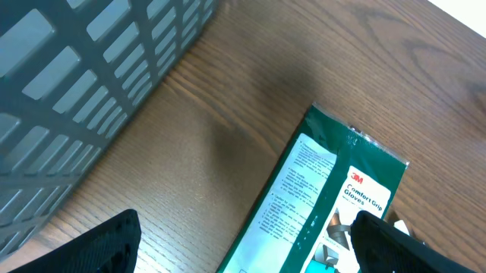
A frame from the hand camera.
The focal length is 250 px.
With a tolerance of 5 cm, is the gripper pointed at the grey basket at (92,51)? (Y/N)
N
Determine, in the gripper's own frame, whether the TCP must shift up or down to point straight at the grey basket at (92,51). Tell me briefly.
It's up in the gripper's frame.
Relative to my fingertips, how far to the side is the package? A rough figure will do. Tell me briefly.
Approximately 11 cm to the right.
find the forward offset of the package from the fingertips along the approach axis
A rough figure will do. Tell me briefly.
16 cm.
